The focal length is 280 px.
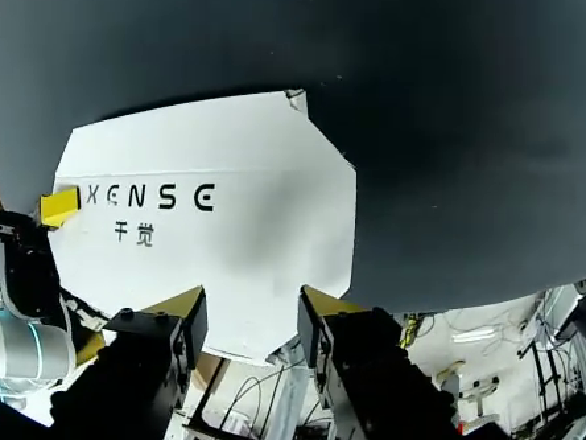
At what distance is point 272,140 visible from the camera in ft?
0.467

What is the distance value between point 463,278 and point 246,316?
19.9 centimetres

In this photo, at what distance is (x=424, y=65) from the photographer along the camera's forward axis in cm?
14.3

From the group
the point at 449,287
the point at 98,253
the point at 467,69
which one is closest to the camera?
the point at 467,69

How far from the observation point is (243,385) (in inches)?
69.60

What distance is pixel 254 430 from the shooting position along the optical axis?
2.496 metres

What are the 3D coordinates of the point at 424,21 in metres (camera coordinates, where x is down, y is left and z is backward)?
(-0.119, -0.088, -0.127)

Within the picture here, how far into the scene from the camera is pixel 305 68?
0.523 feet

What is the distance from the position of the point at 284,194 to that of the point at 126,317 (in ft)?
0.306

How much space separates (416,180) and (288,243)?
108mm

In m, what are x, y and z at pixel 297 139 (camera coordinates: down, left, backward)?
(-0.042, -0.003, -0.141)

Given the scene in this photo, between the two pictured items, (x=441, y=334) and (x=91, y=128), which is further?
(x=441, y=334)

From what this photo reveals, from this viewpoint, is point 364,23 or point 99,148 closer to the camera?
point 364,23

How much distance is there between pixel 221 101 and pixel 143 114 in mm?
64

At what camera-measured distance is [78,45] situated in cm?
16.8

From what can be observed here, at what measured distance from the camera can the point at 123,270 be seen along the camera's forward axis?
0.155m

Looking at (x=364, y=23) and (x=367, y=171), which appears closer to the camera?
(x=364, y=23)

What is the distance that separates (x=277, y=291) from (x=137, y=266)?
0.089m

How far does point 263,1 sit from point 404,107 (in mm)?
115

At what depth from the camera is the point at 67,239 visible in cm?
17.1

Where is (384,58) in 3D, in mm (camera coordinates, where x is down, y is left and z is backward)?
(-98, -61, -146)

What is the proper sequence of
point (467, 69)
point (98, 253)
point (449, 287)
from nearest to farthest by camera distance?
point (467, 69) < point (98, 253) < point (449, 287)

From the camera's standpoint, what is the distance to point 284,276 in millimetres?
139
